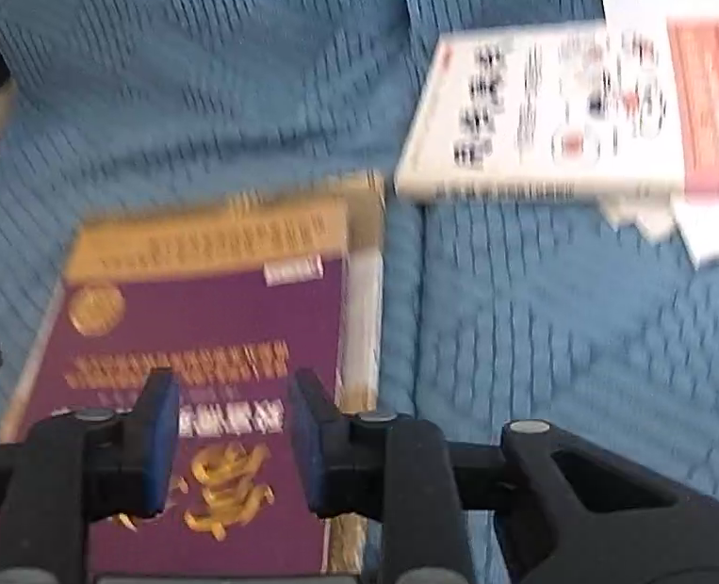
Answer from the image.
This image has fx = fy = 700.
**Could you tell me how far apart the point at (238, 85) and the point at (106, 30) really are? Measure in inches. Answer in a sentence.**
As the crow flies, the point at (238, 85) to the point at (106, 30) is 4.6 in.

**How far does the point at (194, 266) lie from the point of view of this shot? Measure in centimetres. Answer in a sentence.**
From the viewpoint of this photo, the point at (194, 266) is 36.8 cm away.

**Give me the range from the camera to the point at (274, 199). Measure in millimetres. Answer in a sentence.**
The estimated depth of the point at (274, 199) from the camera is 394 mm.

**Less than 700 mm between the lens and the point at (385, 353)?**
Yep

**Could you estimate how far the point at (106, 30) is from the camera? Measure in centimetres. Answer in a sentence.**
From where the picture was taken, the point at (106, 30) is about 47.0 cm away.

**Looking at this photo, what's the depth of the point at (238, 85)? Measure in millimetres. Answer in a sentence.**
The z-distance from the camera to the point at (238, 85) is 466 mm.

